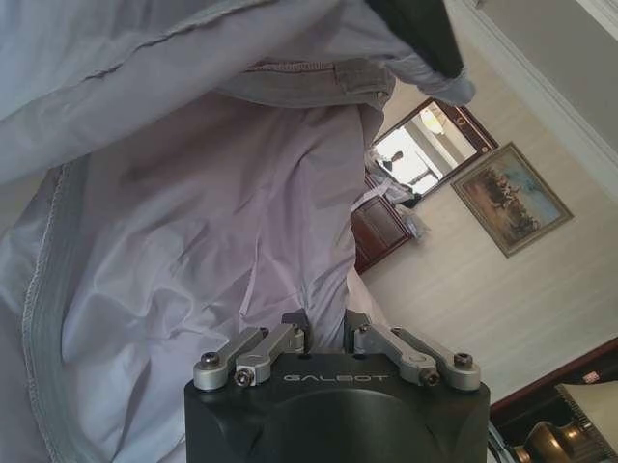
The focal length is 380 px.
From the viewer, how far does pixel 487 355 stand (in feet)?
10.96

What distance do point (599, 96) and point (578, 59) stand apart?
0.33 metres

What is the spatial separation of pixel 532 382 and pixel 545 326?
49.3 centimetres

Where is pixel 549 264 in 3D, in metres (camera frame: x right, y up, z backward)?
(2.101, -0.262, -3.195)

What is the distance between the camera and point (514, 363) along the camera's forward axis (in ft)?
10.74

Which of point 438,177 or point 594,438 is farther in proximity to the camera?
point 438,177

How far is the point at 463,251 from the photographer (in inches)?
134.09

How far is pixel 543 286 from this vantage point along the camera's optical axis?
3.21m

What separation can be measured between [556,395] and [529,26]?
2.94m

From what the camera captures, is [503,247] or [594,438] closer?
[594,438]

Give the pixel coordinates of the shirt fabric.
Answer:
[194, 242]

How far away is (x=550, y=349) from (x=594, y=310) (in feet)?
1.56

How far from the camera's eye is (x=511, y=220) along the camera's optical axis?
327.9cm

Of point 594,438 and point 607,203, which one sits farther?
point 607,203

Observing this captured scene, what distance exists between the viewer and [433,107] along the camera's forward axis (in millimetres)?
3434

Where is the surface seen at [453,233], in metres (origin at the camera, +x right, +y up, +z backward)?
(1.362, 0.003, -3.435)

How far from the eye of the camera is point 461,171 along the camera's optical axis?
133.24 inches

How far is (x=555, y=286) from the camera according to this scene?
317.8cm
